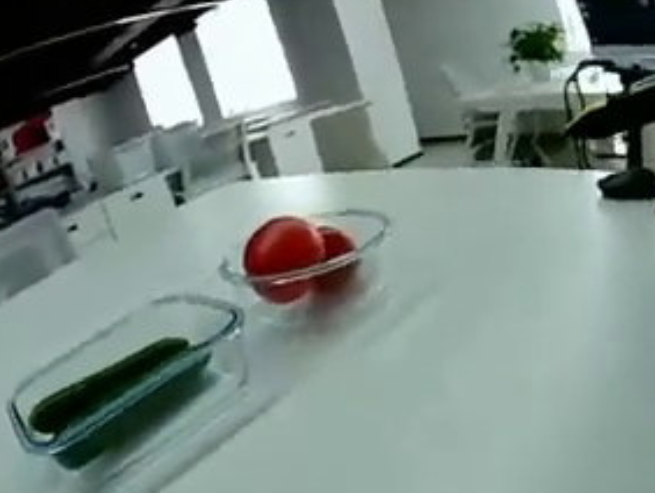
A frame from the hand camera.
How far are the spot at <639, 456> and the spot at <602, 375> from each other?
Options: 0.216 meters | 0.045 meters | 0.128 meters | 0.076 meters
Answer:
0.076 meters
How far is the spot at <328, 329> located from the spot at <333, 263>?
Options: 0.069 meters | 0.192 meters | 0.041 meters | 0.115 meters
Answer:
0.069 meters
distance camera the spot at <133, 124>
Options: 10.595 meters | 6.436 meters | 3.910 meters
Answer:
6.436 meters
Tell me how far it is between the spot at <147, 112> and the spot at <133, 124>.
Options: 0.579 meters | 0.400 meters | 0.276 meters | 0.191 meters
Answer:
0.276 meters
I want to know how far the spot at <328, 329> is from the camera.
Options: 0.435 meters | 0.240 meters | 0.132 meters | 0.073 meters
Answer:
0.435 meters
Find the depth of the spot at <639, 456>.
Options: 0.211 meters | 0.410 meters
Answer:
0.211 meters
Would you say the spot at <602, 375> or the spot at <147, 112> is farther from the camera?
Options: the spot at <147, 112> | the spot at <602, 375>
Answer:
the spot at <147, 112>
